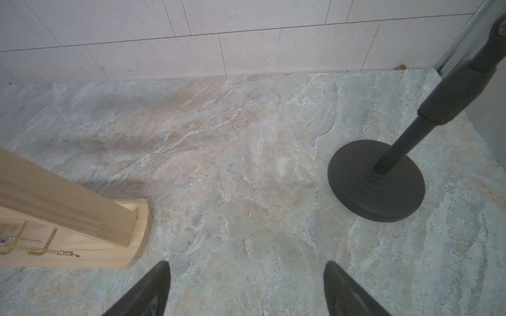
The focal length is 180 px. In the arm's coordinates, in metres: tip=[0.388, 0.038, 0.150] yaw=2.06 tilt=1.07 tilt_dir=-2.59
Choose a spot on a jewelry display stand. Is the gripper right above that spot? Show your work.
Jewelry display stand: pixel (64, 227)
Spot straight below the gripper: (259, 285)
Error right in the picture ≈ -0.172 m
Error up in the picture ≈ 0.036 m
Picture right, in the arm's axes = (cos(yaw), sin(yaw)) = (cos(2.06), sin(2.06)) = (-0.470, 0.883)
Picture up, in the arm's axes = (-sin(yaw), cos(yaw)) = (-0.883, -0.470)
Move = error right * picture right + error up * picture up = -0.172 * (-0.470, 0.883) + 0.036 * (-0.883, -0.470) = (0.049, -0.169) m
Goal = tip + move = (0.388, 0.038) + (0.049, -0.169) = (0.437, -0.131) m
Distance to move = sqrt(0.049^2 + (-0.169)^2) = 0.176 m
Lined up (within 0.02 m)? 0.176 >= 0.02, so no
